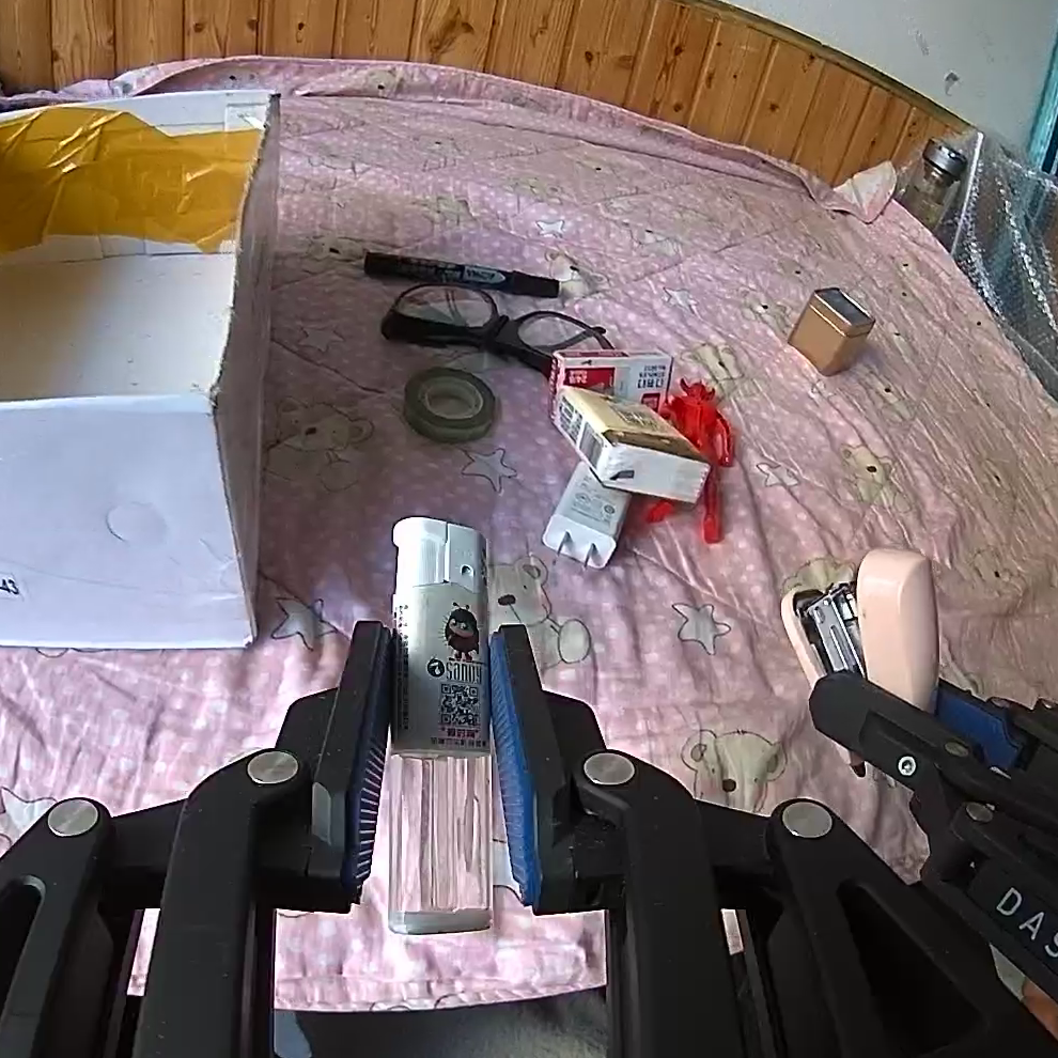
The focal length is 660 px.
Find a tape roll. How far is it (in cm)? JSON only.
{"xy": [452, 401], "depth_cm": 34.7}
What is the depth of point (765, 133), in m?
0.736
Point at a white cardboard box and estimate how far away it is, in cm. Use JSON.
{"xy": [12, 486], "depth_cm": 15.9}
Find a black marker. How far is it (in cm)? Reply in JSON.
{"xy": [461, 275], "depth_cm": 43.0}
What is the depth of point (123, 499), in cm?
16.9
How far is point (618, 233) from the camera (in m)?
0.524
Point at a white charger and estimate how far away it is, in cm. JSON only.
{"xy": [589, 518], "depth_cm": 28.2}
